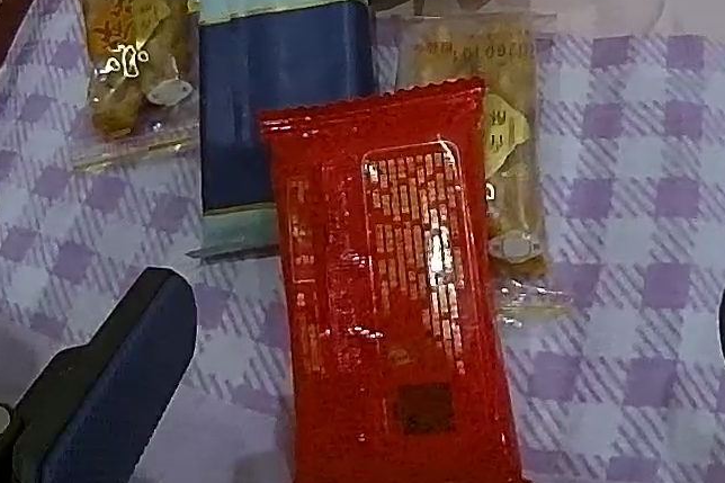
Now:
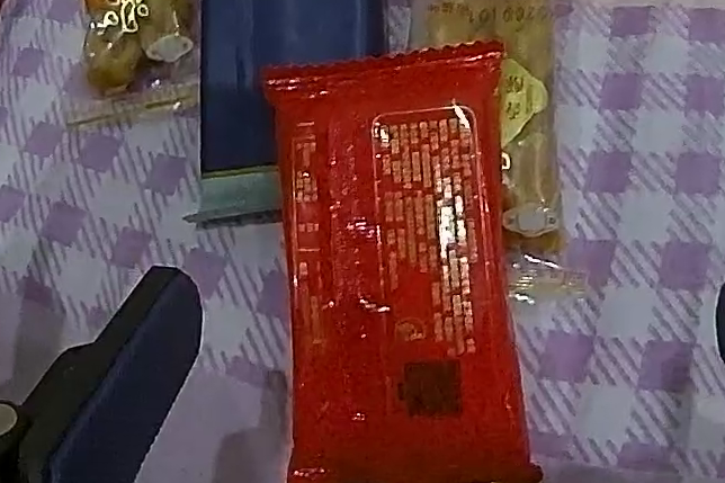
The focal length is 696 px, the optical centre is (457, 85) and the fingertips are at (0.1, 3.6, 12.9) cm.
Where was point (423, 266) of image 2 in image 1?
[414, 294]
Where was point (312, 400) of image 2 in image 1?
[312, 423]
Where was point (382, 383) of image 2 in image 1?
[377, 405]
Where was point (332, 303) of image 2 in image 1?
[329, 331]
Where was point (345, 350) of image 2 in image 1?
[341, 375]
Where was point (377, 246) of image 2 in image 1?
[370, 275]
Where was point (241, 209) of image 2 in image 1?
[241, 245]
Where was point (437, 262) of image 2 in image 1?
[426, 290]
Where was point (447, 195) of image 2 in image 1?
[434, 226]
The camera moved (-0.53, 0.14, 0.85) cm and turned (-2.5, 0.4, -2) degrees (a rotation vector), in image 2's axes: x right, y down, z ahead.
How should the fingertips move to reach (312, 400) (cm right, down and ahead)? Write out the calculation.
In image 1: (312, 423)
Lens distortion: too large to triangulate
Estimated depth ≈ 13.5 cm
Right of the camera ≈ -3.1 cm
Down from the camera ≈ 6.7 cm
Offset = (right, down, depth) - fingertips = (-3.1, 6.7, 13.5) - (0.1, 3.6, 12.9) = (-3.2, 3.1, 0.6) cm
Between the fingers? no
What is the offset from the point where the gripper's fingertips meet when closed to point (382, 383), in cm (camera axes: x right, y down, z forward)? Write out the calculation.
In image 1: (377, 405)
Lens distortion: too large to triangulate
Estimated depth ≈ 13.4 cm
Right of the camera ≈ -1.6 cm
Down from the camera ≈ 6.2 cm
Offset = (right, down, depth) - fingertips = (-1.6, 6.2, 13.4) - (0.1, 3.6, 12.9) = (-1.7, 2.6, 0.5) cm
Between the fingers? no
